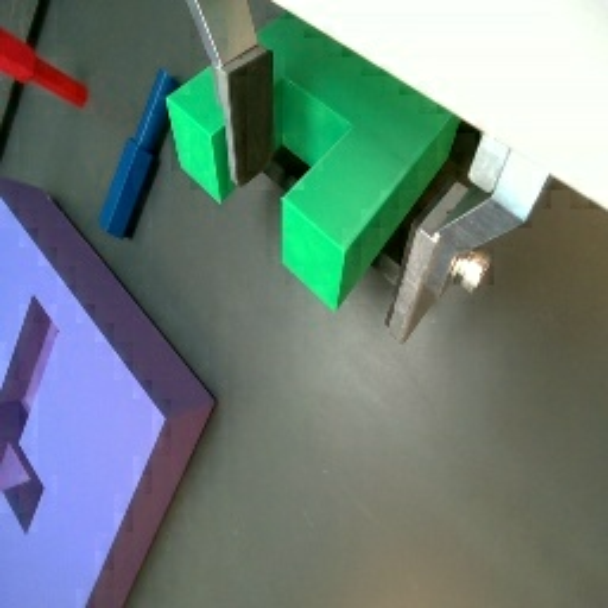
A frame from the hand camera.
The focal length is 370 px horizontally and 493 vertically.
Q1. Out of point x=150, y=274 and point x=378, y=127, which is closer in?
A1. point x=378, y=127

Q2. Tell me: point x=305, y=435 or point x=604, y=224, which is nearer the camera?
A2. point x=604, y=224

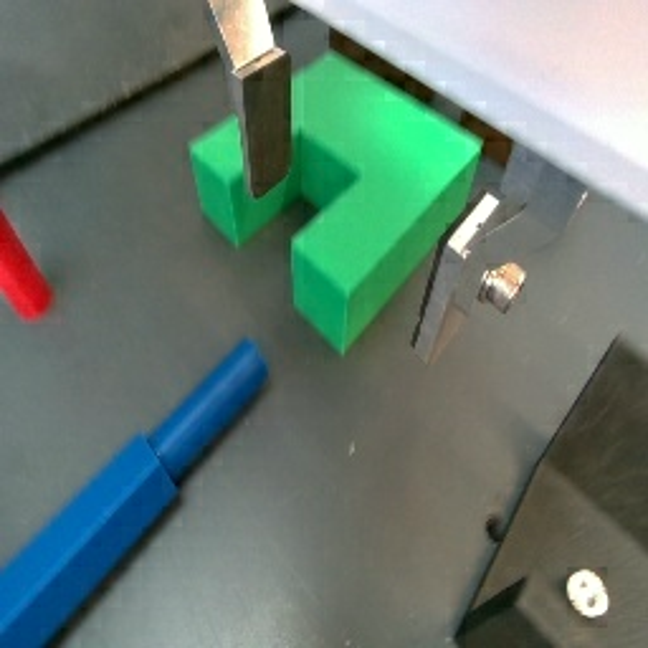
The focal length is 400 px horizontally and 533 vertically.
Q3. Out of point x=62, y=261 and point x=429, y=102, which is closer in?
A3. point x=62, y=261

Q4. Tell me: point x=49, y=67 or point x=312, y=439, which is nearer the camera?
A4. point x=312, y=439

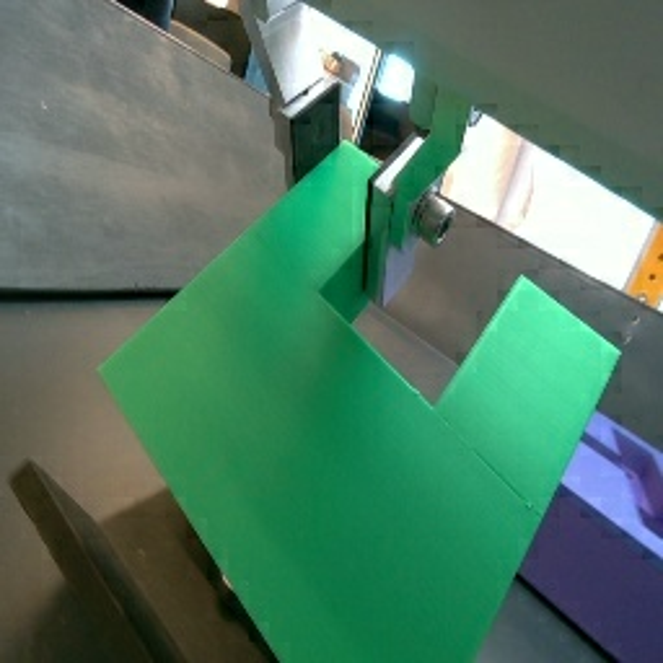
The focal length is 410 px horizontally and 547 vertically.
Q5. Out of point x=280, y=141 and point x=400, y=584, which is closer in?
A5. point x=400, y=584

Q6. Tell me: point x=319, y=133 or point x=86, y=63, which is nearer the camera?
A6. point x=319, y=133

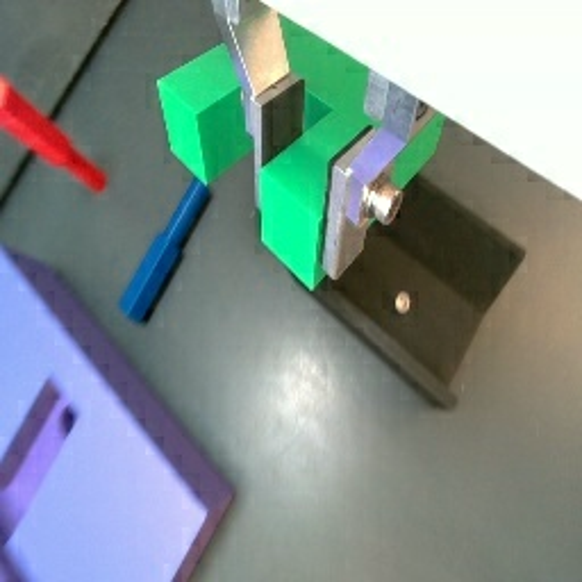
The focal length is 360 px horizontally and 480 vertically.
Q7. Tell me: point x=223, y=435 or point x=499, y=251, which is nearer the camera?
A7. point x=499, y=251

